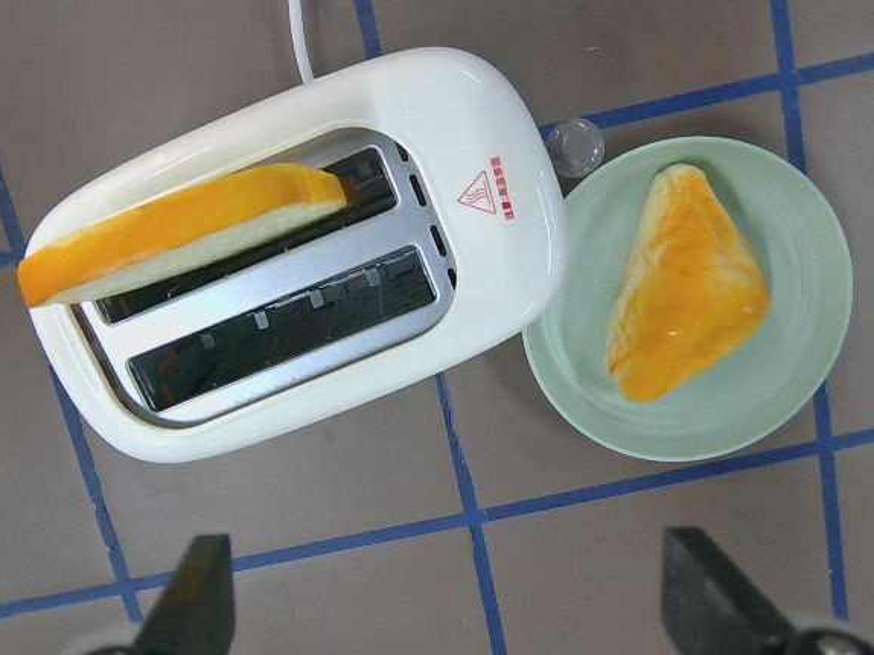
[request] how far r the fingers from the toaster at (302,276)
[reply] 14.8cm
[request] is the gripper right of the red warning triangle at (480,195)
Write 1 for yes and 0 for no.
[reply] 0
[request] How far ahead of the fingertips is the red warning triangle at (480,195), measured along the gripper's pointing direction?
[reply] 12.5cm
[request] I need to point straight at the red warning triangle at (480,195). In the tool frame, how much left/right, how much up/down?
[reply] 2.3cm right, 8.1cm up
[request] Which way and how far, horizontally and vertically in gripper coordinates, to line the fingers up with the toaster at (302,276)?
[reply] 4.8cm left, 4.9cm up
